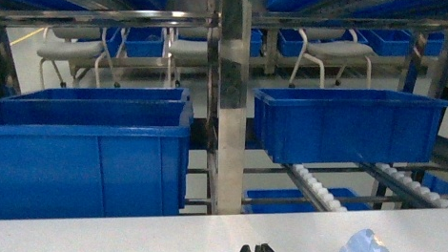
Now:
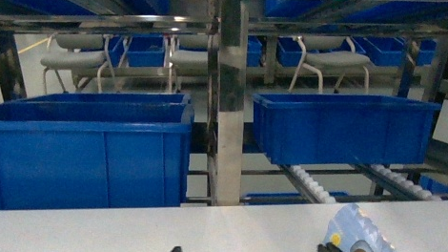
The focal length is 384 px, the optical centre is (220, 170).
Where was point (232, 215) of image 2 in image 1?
[233, 225]
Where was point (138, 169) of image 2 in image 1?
[135, 174]
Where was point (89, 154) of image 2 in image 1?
[82, 159]
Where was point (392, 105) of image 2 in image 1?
[398, 102]
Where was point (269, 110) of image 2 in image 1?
[271, 107]
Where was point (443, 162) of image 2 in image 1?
out of view
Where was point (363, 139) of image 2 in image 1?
[368, 137]
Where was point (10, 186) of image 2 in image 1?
[0, 193]
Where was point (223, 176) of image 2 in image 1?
[224, 183]
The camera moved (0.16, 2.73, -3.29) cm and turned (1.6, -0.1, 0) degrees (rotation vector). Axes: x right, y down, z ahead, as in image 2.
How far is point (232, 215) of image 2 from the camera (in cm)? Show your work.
In image 1: (233, 225)
Lens distortion: small
Corrected for the turn = (233, 225) rotated by (-1.6, 0.1, 0) degrees = (234, 236)
Disparity in y = 236 - 215 = 21 px
Pixels from centre = 236 - 170 = 66 px
Depth = (focal length · move down - pixels from centre · move ahead) / disparity = (384 · 2.73 - 66 · (-3.29)) / 21 = (1048.32 - (-217.14)) / 21 = 1265.46 / 21 = 60.3 cm
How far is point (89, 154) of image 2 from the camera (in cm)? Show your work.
In image 1: (82, 159)
Lens distortion: small
Corrected for the turn = (82, 159) rotated by (-1.6, 0.1, 0) degrees = (83, 170)
Disparity in y = 170 - 154 = 16 px
Pixels from centre = 170 - 170 = 0 px
Depth = (focal length · move down - pixels from centre · move ahead) / disparity = (384 · 2.73 - 0 · (-3.29)) / 16 = (1048.32 - 0) / 16 = 1048.32 / 16 = 65.5 cm
